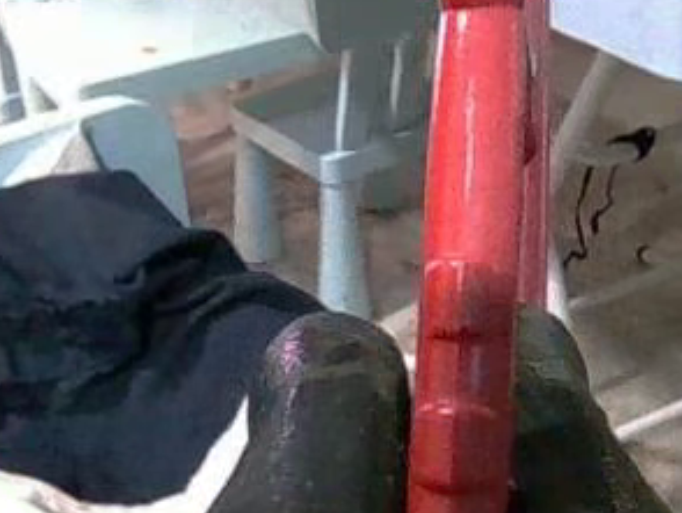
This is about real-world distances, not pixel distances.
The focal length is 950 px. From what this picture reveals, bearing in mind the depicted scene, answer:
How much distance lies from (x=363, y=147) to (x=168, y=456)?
3.001 feet

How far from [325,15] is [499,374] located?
3.713ft

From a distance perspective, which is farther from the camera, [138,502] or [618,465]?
[138,502]

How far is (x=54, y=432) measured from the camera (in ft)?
1.437

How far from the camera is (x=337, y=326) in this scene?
0.283 feet

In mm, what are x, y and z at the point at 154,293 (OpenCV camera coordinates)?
(-93, 19, 465)

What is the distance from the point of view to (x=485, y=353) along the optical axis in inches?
2.39

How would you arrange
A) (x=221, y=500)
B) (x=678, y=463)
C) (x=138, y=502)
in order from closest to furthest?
(x=221, y=500) < (x=138, y=502) < (x=678, y=463)

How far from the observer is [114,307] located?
458 millimetres

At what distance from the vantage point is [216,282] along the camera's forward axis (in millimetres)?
476

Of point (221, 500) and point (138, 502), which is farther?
point (138, 502)

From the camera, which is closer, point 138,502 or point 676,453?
point 138,502

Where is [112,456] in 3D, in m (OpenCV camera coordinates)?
(-0.108, 0.094, 0.440)

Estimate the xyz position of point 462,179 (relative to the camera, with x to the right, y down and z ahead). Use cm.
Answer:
(0.8, -0.5, 6.3)

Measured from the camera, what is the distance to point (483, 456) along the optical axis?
0.060 meters

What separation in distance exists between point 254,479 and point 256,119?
1.362 m

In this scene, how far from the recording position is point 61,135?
1.846ft

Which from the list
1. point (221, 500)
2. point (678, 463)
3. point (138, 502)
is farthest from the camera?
point (678, 463)

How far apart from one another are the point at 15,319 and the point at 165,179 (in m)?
0.181

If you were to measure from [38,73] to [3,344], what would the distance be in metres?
0.847

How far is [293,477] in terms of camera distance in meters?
0.065

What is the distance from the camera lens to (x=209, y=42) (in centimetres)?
120.3
